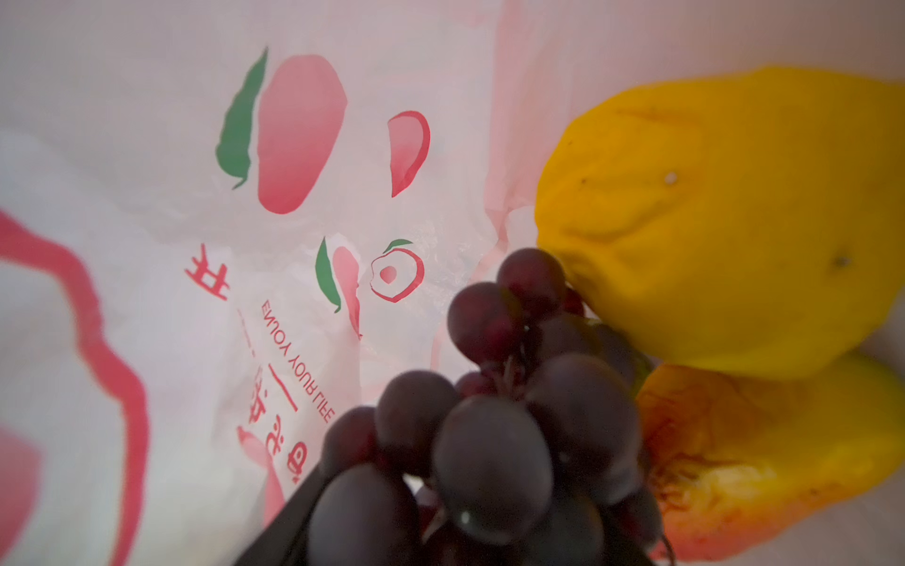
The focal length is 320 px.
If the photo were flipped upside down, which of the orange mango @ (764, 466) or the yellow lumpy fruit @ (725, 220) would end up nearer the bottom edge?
The yellow lumpy fruit.
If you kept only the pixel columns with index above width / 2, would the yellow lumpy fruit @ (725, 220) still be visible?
Yes.
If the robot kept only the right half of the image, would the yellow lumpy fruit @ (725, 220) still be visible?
Yes.
